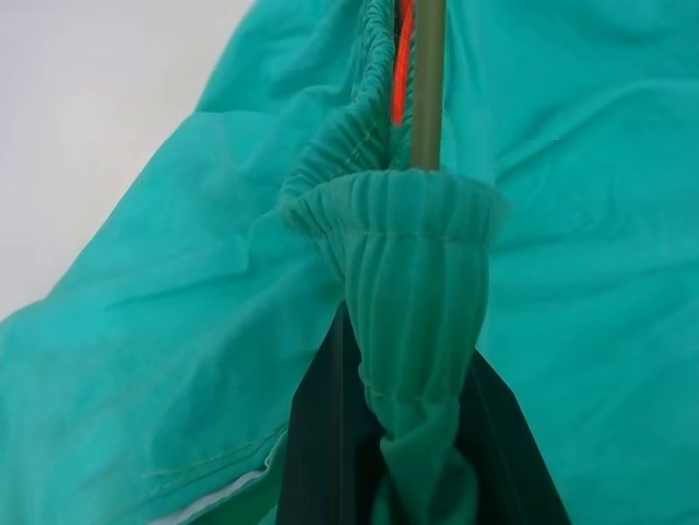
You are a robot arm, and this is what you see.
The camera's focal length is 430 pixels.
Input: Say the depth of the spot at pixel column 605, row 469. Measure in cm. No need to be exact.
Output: 14 cm
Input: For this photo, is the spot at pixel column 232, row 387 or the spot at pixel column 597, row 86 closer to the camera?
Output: the spot at pixel column 232, row 387
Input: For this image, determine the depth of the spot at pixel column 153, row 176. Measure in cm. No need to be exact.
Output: 16 cm
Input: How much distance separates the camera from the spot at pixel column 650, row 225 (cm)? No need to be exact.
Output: 15 cm
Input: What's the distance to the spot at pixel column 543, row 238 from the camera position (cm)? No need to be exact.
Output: 15 cm
